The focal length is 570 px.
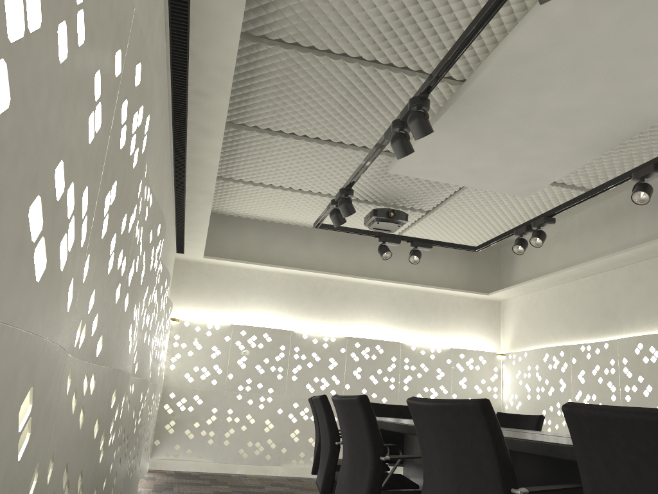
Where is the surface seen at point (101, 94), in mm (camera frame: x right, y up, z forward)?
(-364, 244, 910)

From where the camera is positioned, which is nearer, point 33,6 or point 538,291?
point 33,6

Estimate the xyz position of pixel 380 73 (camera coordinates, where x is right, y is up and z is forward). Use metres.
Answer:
(0.28, 0.96, 3.16)

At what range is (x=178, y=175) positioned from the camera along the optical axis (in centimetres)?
359

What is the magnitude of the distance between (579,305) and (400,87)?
10.2 ft

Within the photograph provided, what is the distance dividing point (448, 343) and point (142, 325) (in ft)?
14.9

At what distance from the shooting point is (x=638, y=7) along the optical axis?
2.03 m

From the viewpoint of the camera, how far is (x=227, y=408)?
549cm

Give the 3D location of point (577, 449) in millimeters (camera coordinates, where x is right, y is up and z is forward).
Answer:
(527, -429, 1210)

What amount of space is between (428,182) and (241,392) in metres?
2.72

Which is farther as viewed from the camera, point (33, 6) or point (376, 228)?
point (376, 228)

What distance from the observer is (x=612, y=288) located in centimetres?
489

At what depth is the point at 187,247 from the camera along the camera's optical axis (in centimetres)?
535

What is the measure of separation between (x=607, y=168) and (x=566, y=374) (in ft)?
6.77

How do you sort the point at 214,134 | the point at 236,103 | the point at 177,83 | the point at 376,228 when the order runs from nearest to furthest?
1. the point at 177,83
2. the point at 214,134
3. the point at 236,103
4. the point at 376,228

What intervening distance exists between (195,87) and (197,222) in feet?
6.87

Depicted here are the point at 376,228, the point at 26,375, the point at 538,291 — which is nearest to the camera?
the point at 26,375

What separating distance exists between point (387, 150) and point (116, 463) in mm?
3143

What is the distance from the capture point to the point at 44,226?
63 cm

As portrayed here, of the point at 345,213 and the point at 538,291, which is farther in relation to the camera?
the point at 538,291

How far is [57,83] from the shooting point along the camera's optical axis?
2.10ft

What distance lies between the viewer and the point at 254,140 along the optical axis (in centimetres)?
412

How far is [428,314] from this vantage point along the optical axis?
639 centimetres
